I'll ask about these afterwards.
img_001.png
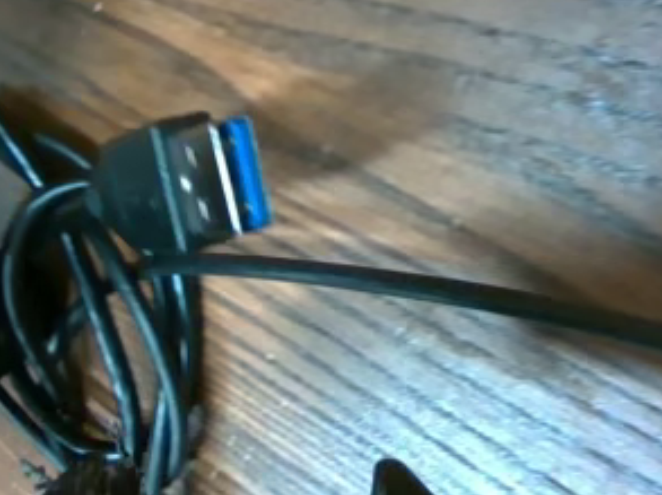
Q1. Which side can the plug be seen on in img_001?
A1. left

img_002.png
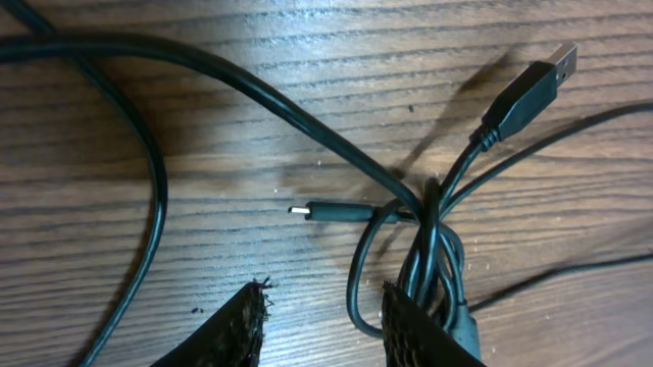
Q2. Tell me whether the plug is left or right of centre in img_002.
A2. right

